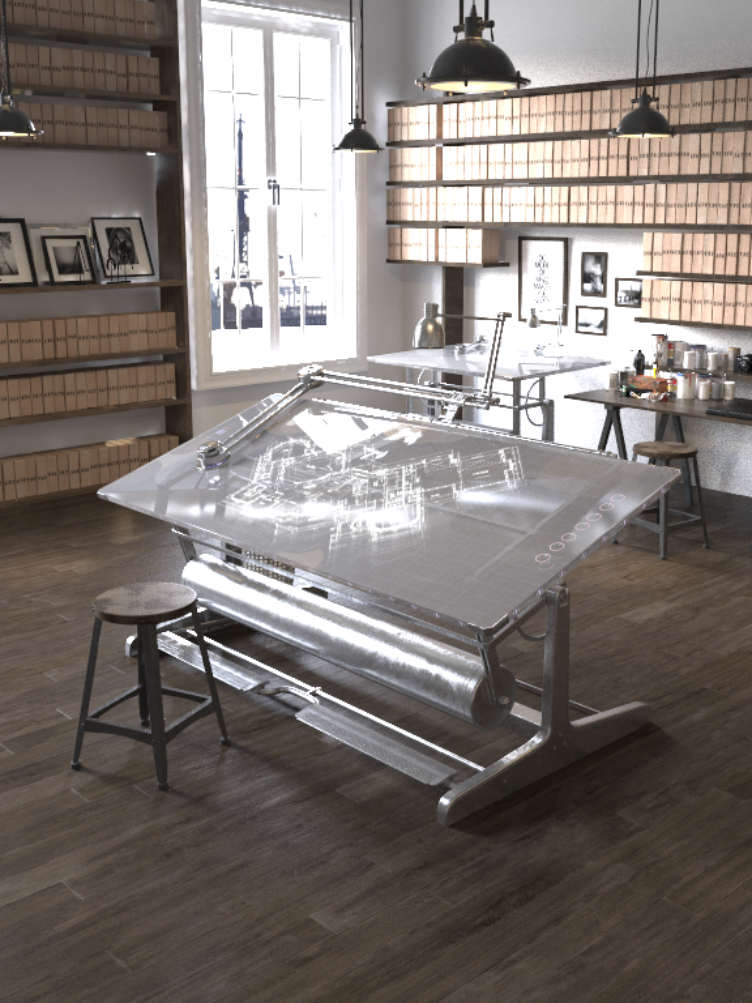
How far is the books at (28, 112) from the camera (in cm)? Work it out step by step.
Edge pixels: (24, 101), (28, 143)
True size ~ 23.9 cm
Size in the image = sqrt((28 - 24)**2 + (143 - 101)**2) = 42 px
Focal length ~ 1160 px
Depth = focal length * true size / size in the image = 1160 * 23.9 / 42 = 660.1 cm
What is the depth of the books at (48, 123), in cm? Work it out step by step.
Edge pixels: (46, 103), (49, 144)
True size ~ 23.5 cm
Size in the image = sqrt((49 - 46)**2 + (144 - 103)**2) = 41 px
Depth = focal length * true size / size in the image = 1160 * 23.5 / 41 = 664.9 cm
